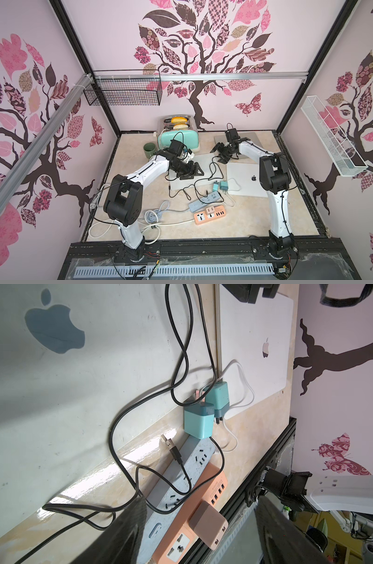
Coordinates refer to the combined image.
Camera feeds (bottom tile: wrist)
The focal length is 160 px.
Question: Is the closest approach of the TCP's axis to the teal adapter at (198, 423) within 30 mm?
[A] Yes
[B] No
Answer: A

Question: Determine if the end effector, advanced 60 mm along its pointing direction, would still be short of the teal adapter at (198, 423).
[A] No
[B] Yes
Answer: B

